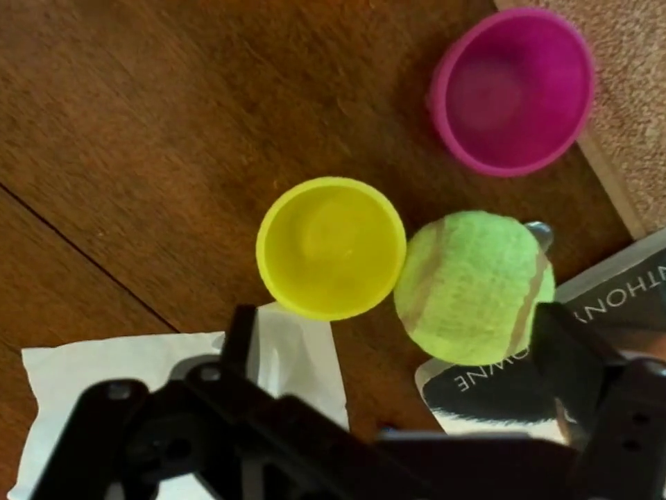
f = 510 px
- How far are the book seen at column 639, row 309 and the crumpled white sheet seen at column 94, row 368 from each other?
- 26.2 cm
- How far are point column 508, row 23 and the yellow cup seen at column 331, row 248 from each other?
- 11.2 cm
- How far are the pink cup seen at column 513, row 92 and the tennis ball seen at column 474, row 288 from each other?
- 9.0 cm
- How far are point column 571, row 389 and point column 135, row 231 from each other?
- 17.9 cm
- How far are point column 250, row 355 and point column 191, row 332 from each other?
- 12.4 cm
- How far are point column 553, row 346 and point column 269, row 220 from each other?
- 10.6 cm
